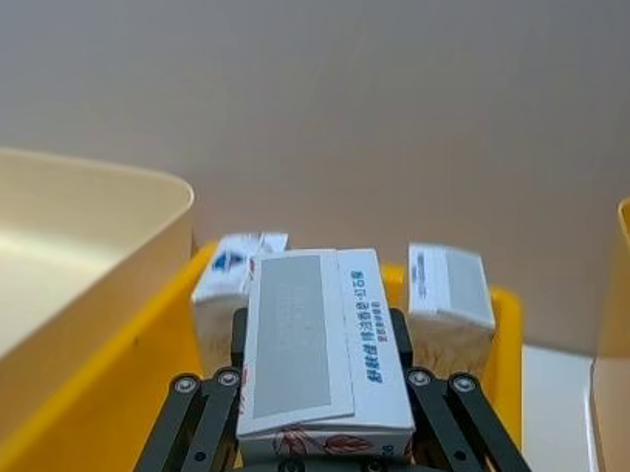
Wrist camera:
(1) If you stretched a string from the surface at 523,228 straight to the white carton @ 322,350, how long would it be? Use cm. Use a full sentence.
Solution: Between the surface at 523,228 and the white carton @ 322,350, the distance is 27.2 cm.
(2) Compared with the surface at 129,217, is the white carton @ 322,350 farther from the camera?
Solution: Nope.
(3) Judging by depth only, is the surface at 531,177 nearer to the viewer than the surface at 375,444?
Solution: Nope.
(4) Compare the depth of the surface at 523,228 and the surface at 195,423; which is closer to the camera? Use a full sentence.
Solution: Measured from the camera, the closer of the surface at 523,228 and the surface at 195,423 is the surface at 195,423.
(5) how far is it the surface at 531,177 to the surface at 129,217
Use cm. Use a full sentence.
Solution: As the crow flies, the surface at 531,177 to the surface at 129,217 is 28.5 cm.
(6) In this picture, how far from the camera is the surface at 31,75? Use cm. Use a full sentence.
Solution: The estimated depth of the surface at 31,75 from the camera is 44.7 cm.
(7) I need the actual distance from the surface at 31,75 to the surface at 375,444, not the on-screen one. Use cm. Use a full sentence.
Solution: The actual distance between the surface at 31,75 and the surface at 375,444 is close to 42.8 cm.
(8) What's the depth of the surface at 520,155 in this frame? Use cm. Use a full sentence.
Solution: From the lens, the surface at 520,155 is about 36.2 cm away.
